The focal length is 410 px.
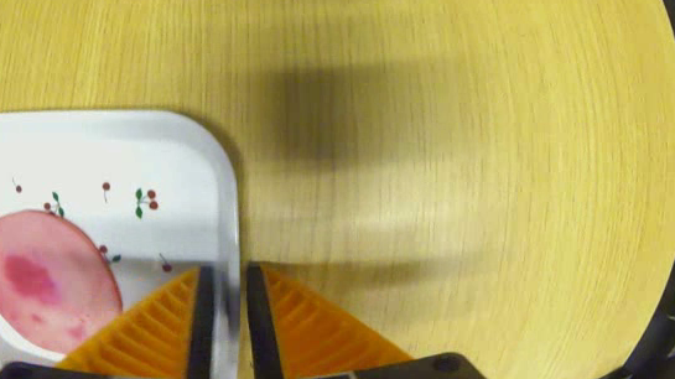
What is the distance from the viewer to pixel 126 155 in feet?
0.477

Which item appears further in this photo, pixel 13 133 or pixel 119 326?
pixel 13 133

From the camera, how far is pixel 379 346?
10.2 cm

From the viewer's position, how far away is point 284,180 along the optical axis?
0.498 ft

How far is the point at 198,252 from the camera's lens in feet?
0.493

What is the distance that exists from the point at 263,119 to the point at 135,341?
0.100 metres

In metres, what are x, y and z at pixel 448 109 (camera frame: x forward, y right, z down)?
(0.151, 0.044, -0.033)

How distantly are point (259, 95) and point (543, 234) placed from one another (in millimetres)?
135

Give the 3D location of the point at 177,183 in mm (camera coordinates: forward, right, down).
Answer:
(148, -61, -1)

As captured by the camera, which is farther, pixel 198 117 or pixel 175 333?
pixel 198 117

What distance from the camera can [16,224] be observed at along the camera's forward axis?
142 millimetres

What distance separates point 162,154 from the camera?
14.6 centimetres

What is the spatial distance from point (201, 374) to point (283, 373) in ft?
0.062

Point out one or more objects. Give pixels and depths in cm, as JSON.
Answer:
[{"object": "white plate", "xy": [84, 156], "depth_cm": 14.4}, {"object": "wooden table", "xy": [393, 19], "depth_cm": 14.7}]

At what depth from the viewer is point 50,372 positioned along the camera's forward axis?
0.064 m

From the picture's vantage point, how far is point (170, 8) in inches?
5.73

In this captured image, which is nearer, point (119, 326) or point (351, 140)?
point (119, 326)
